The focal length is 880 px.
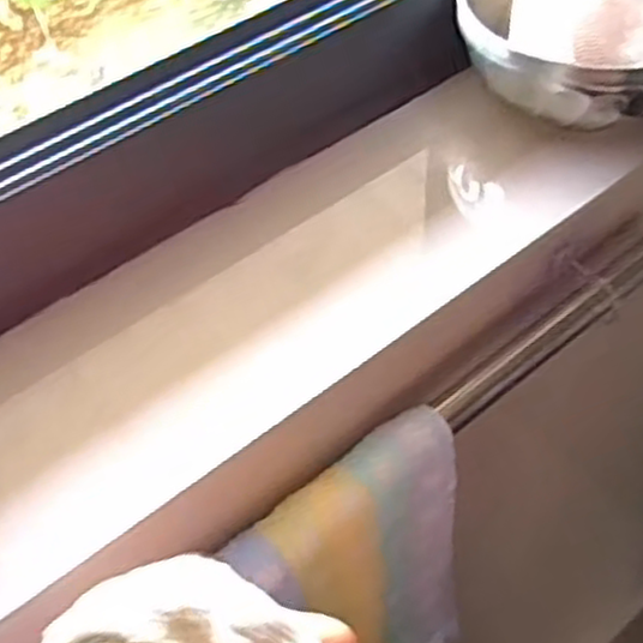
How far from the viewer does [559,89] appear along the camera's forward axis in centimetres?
41.2

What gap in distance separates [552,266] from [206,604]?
10.21 inches

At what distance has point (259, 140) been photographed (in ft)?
1.558

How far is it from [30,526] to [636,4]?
14.97 inches

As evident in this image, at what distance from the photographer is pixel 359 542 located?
37.9 cm

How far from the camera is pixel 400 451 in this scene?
1.231ft

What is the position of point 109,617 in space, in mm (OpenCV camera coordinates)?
(-56, 78, 232)

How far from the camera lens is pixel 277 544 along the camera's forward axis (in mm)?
349

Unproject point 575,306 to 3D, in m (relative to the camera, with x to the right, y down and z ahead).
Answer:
(0.124, -0.008, 0.428)

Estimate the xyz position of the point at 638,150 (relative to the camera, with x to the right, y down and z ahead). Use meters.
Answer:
(0.157, -0.085, 0.432)

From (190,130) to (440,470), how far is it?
0.212m

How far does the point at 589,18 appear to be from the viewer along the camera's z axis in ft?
1.442

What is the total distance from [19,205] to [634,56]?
1.005 ft

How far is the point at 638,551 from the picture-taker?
1065mm

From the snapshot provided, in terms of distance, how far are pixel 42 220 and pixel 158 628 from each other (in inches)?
9.90

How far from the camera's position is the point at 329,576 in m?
0.375

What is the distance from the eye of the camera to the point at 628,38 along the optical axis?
435 mm
